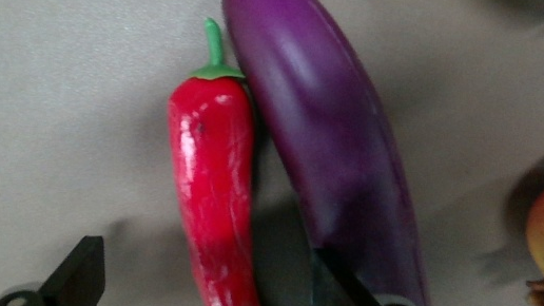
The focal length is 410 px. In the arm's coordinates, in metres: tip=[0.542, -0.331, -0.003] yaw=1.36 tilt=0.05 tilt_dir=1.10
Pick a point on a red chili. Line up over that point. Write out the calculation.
Red chili: pixel (209, 107)
Spot straight below the gripper: (209, 251)
Error right in the picture ≈ 0.002 m
Error up in the picture ≈ 0.061 m
Picture right, in the arm's axes = (cos(yaw), sin(yaw)) = (cos(1.36), sin(1.36)) = (0.209, 0.978)
Picture up, in the arm's axes = (-sin(yaw), cos(yaw)) = (-0.978, 0.209)
Move = error right × picture right + error up × picture up = 0.002 × (0.209, 0.978) + 0.061 × (-0.978, 0.209) = (-0.059, 0.015) m
Target = tip + move = (0.542, -0.331) + (-0.059, 0.015) = (0.483, -0.316) m
Distance to move = √((-0.059)² + 0.015²) = 0.061 m
Already lined up (within 0.02 m)? 0.061 ≥ 0.02, so no
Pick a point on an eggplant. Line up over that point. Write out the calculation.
Eggplant: pixel (310, 85)
Spot straight below the gripper: (209, 251)
Error right in the picture ≈ 0.033 m
Error up in the picture ≈ 0.069 m
Picture right, in the arm's axes = (cos(yaw), sin(yaw)) = (cos(1.36), sin(1.36)) = (0.209, 0.978)
Picture up, in the arm's axes = (-sin(yaw), cos(yaw)) = (-0.978, 0.209)
Move = error right × picture right + error up × picture up = 0.033 × (0.209, 0.978) + 0.069 × (-0.978, 0.209) = (-0.061, 0.047) m
Target = tip + move = (0.542, -0.331) + (-0.061, 0.047) = (0.481, -0.284) m
Distance to move = √((-0.061)² + 0.047²) = 0.077 m
Already lined up (within 0.02 m)? 0.077 ≥ 0.02, so no
